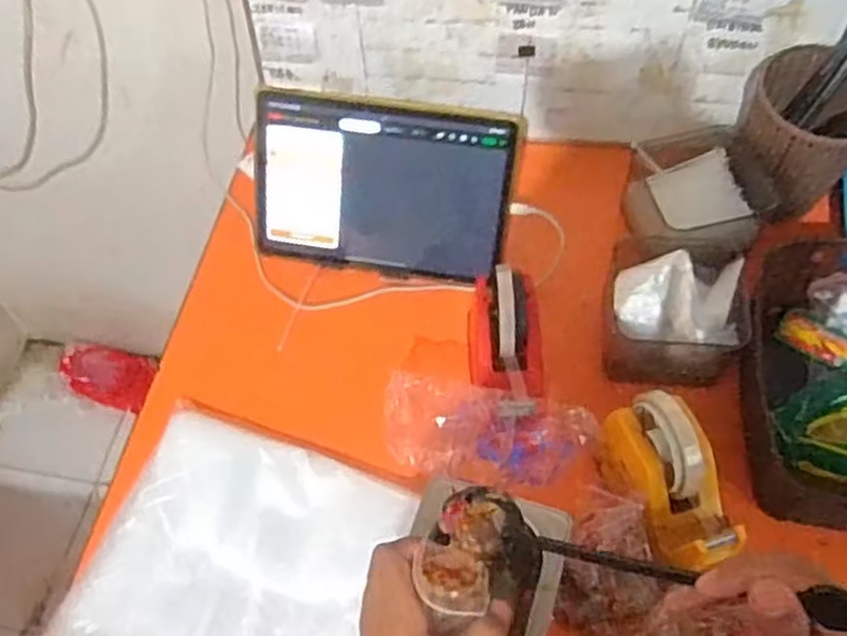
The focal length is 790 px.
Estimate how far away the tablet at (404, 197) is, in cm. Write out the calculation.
Edges: (254, 169), (510, 202)
Physical span ≈ 25.3 cm
Span in the image = √((510 - 254)² + (202 - 169)²) = 258 px
Depth = focal length × physical span / span in the image = 790 × 25.3 / 258 = 77.5 cm
